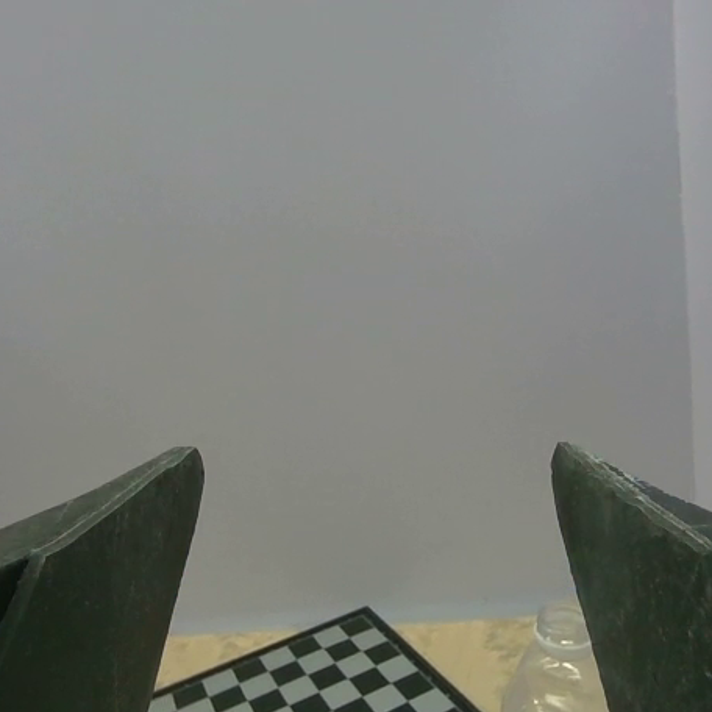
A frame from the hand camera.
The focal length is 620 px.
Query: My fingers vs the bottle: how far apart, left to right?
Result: 0.114 m to the right
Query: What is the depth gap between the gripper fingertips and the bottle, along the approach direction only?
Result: 0.012 m
